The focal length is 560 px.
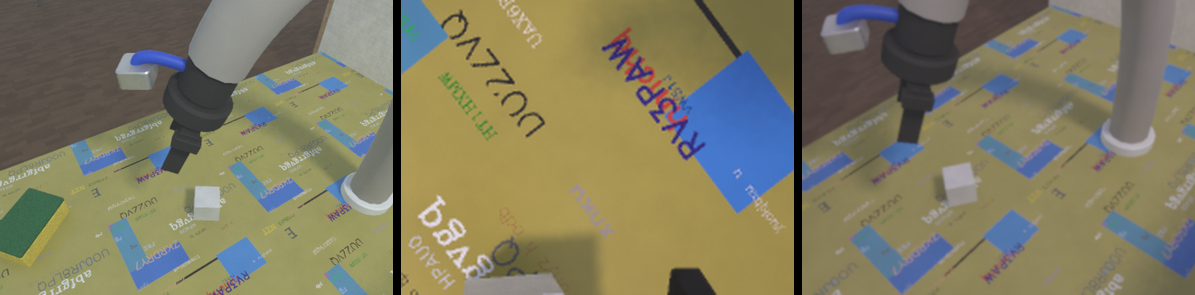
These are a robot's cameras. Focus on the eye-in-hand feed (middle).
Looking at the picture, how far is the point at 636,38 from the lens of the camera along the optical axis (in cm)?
30.2

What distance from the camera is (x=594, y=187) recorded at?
296mm

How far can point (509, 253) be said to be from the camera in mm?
286

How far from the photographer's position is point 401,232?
274mm

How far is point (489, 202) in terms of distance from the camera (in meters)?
0.284

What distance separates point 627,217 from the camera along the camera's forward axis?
0.983 ft

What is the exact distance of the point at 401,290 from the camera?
273 mm
